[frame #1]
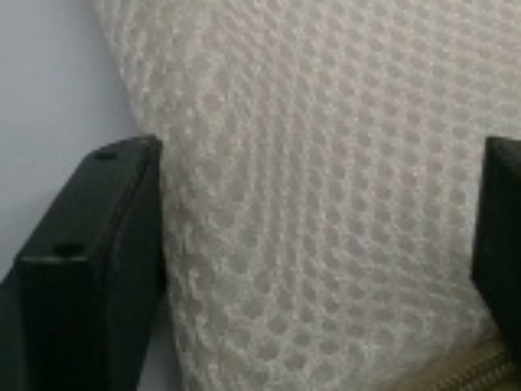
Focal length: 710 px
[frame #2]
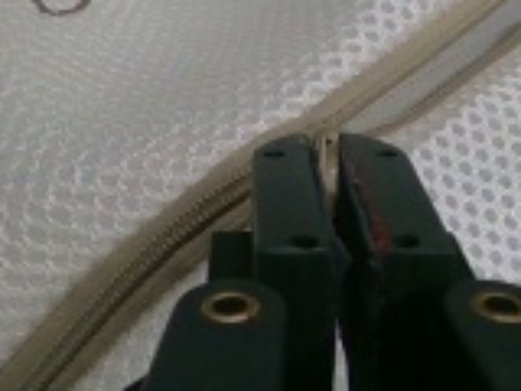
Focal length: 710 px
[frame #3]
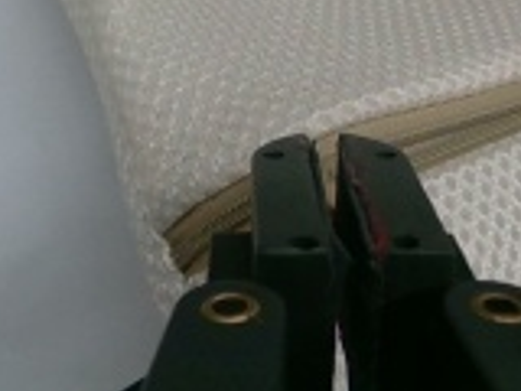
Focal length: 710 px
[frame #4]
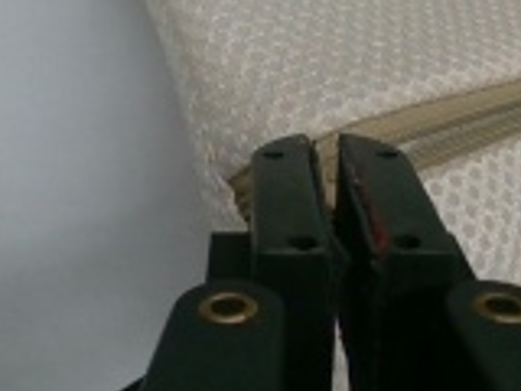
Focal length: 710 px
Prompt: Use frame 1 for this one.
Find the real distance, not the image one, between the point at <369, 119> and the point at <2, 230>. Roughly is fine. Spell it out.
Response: six centimetres

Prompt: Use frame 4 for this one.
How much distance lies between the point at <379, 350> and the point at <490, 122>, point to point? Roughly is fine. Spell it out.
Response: twelve centimetres

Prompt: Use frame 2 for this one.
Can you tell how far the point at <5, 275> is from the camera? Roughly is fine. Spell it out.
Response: fifteen centimetres

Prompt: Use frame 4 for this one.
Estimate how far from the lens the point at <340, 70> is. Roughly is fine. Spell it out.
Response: seventeen centimetres

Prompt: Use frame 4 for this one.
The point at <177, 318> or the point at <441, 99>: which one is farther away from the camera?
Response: the point at <441, 99>

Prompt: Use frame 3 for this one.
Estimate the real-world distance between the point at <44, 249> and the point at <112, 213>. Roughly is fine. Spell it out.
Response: two centimetres

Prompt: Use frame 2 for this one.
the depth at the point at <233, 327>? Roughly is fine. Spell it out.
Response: seven centimetres

